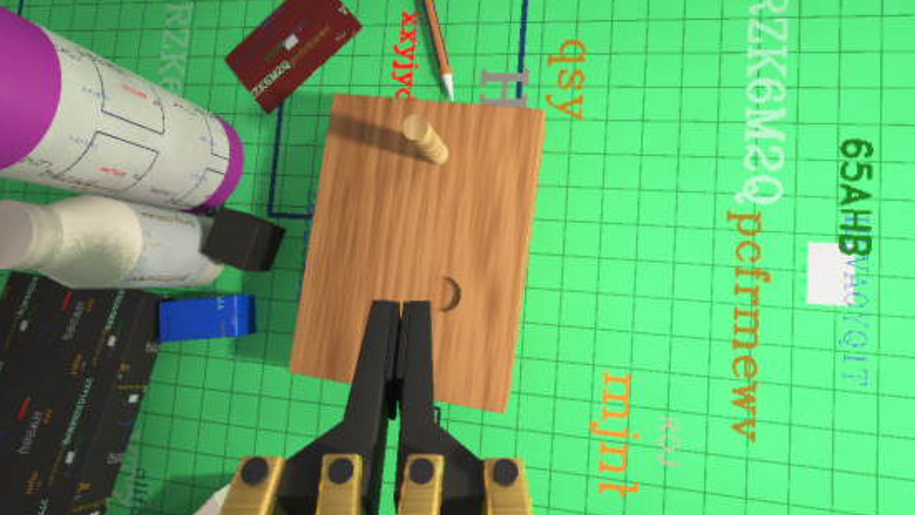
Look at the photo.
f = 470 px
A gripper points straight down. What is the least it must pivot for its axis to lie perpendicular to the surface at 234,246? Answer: 0°
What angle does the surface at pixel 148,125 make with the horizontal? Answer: 90°
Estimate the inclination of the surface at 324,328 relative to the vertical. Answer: 90°
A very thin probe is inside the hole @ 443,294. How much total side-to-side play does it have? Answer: 1.8 centimeters
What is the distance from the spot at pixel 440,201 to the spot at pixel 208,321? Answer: 16.3 centimeters
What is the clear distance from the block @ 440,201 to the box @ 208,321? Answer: 4.7 centimeters
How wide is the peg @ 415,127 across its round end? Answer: 1.1 centimeters
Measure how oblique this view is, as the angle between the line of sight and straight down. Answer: 11°
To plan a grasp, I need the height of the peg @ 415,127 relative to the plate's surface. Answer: 4.5 centimeters
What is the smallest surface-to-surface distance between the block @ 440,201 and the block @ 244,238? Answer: 3.8 centimeters
